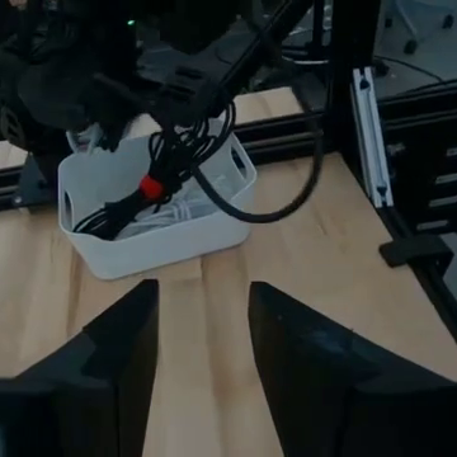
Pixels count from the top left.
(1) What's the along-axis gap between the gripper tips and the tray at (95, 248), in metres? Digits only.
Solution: 0.269
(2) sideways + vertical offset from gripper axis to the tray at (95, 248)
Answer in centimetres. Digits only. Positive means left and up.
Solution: [8.5, -9.4]
